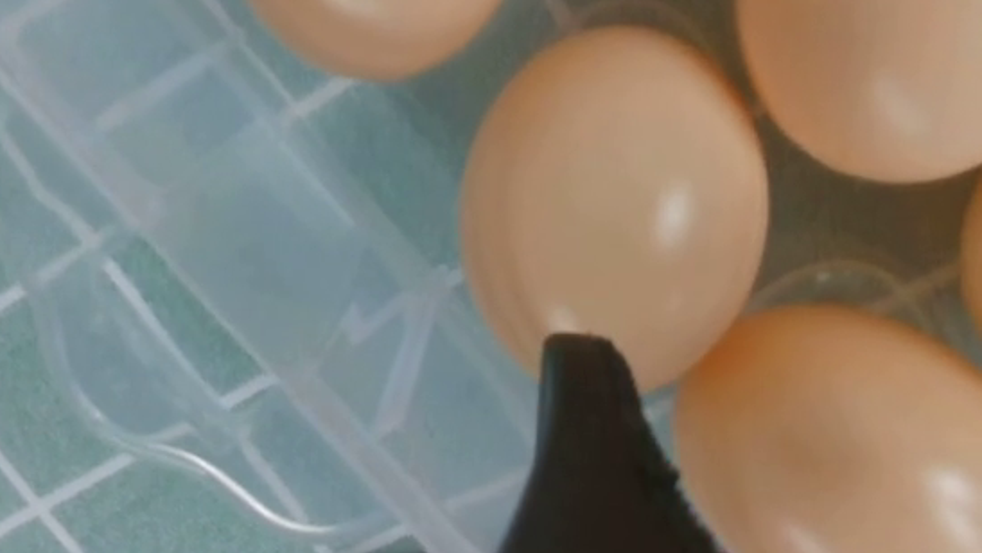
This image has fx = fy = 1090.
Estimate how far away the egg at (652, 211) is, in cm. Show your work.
Physical size ≈ 4.0 cm
Edges: (466, 176), (764, 232)
Apparent size = sqrt((764 - 466)^2 + (232 - 176)^2) = 303 px
Distance from the camera = focal length * physical size / apparent size = 1090 * 4.0 / 303 = 14.4 cm
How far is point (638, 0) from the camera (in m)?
0.164
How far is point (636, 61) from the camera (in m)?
0.142
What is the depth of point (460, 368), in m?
0.179
